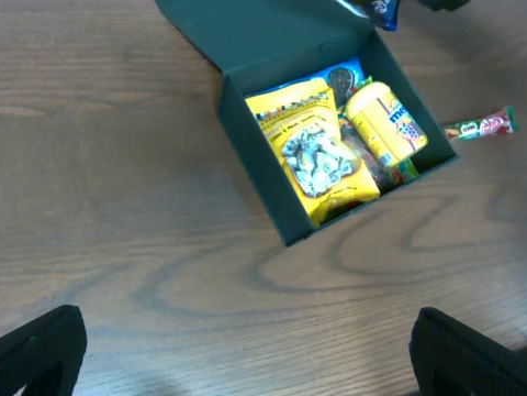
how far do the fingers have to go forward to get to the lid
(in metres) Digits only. 0.445
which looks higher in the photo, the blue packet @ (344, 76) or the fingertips the blue packet @ (344, 76)
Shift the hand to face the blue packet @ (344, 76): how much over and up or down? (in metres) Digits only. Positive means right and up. [+0.122, +0.014]
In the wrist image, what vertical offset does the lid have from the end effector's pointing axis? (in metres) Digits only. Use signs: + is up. +0.062
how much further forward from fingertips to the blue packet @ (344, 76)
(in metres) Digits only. 0.388
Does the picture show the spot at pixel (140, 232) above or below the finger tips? above
